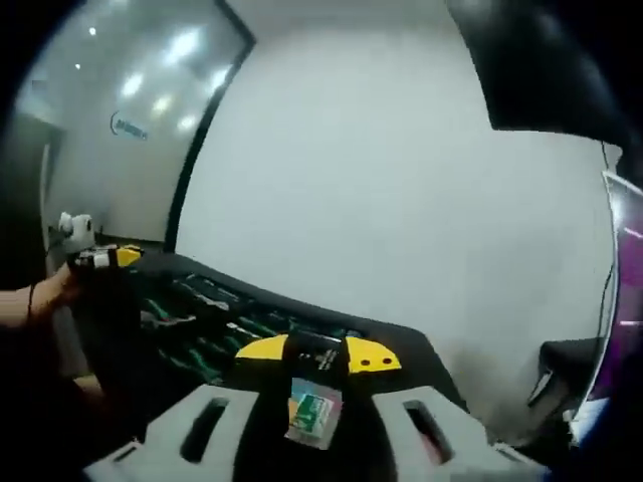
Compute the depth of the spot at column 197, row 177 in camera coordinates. 0.976 m
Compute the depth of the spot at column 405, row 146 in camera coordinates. 0.697 m
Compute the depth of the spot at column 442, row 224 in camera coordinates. 0.647 m
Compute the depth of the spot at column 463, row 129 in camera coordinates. 0.628 m
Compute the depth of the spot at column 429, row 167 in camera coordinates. 0.669 m
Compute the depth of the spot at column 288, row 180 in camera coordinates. 0.817 m
